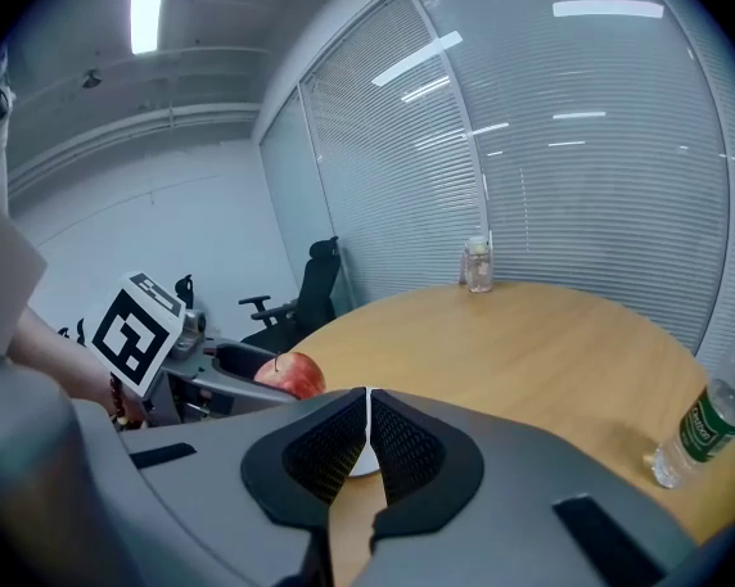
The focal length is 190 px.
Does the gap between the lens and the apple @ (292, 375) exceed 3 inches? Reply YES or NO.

YES

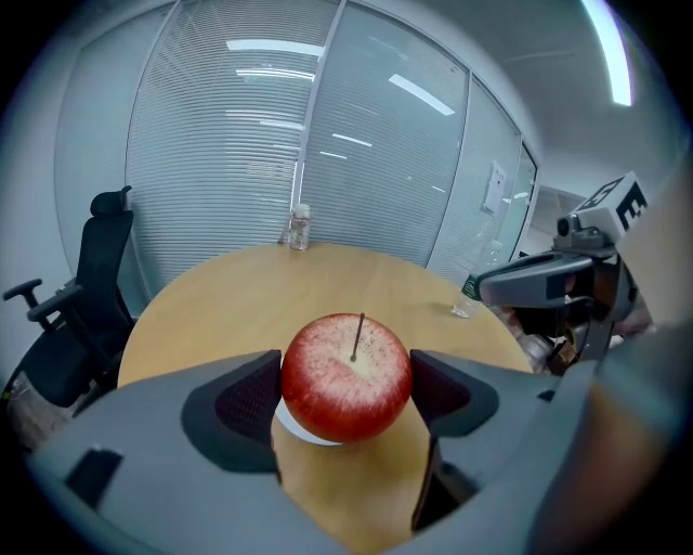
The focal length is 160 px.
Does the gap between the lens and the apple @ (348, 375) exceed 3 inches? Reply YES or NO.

NO

